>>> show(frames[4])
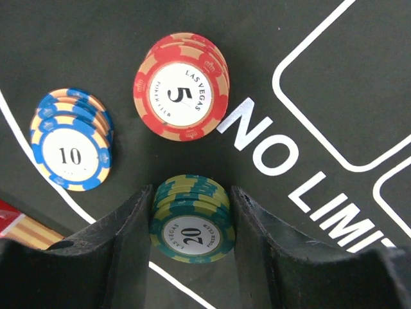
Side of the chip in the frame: left.
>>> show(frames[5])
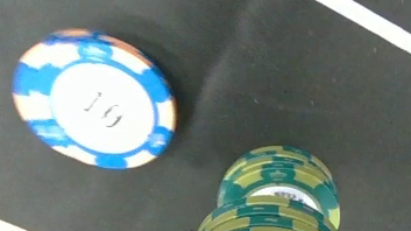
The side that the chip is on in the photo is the left.
